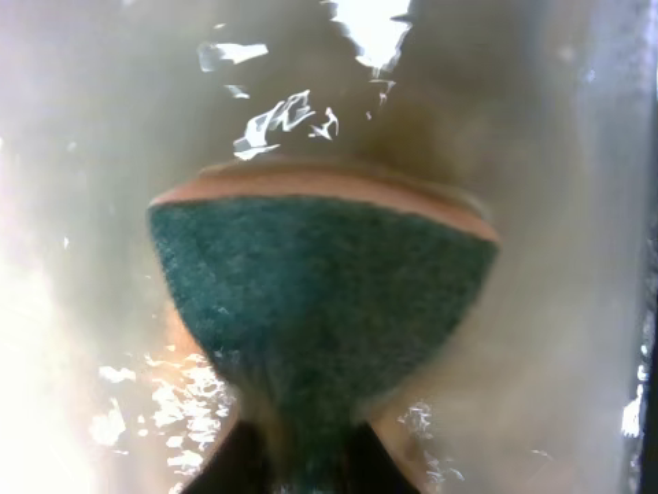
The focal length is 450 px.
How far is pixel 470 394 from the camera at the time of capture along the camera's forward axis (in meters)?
0.103

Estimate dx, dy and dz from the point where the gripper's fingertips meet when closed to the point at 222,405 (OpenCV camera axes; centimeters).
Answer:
(-2.0, 0.4, 1.1)

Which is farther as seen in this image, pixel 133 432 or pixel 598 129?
pixel 133 432

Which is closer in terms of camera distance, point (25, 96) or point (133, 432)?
point (25, 96)

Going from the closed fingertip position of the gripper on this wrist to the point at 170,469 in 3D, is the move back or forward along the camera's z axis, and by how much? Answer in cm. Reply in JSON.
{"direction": "forward", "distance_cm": 1.8}

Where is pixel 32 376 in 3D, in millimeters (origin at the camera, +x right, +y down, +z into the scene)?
(-73, 32, 105)

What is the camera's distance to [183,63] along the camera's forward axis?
0.083 metres

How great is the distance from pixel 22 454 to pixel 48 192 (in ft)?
0.240

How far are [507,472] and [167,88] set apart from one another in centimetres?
11.6

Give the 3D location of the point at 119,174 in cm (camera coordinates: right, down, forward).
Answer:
(-4.4, -1.5, 9.0)

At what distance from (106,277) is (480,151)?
0.084m

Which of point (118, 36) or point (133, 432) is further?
point (133, 432)

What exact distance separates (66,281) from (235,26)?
0.067 meters

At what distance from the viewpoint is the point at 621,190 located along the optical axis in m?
0.089

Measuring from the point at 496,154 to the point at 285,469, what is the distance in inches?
2.71

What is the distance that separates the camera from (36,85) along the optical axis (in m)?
0.085

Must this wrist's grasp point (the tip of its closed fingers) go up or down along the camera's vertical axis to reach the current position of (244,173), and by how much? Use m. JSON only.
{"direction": "up", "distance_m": 0.049}

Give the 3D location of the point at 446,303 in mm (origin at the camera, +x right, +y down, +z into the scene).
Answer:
(19, 9, 75)

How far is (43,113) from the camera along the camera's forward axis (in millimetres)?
86

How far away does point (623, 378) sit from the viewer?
100 millimetres

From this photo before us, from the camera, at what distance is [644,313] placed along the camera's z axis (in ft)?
0.313

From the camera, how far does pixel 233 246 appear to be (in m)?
0.071

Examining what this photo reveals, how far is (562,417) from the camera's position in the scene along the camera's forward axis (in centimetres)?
10.4

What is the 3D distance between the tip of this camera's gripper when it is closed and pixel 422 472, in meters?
0.039
